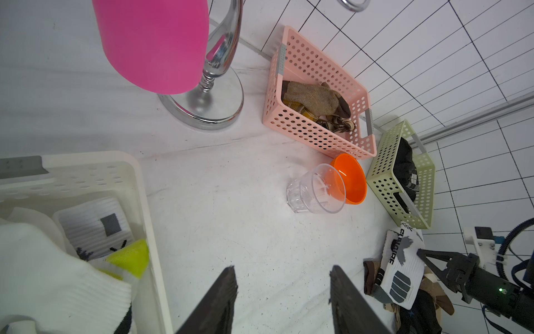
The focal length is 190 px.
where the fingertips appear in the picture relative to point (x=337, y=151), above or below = below
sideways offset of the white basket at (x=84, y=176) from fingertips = 0.182 m to the left
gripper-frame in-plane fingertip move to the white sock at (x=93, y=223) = 0.193 m to the left; 0.050 m down
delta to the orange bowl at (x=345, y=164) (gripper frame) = 0.169 m to the right; 0.110 m down; 0.346 m forward
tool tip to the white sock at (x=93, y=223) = 0.219 m
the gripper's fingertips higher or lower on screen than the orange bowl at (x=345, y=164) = lower
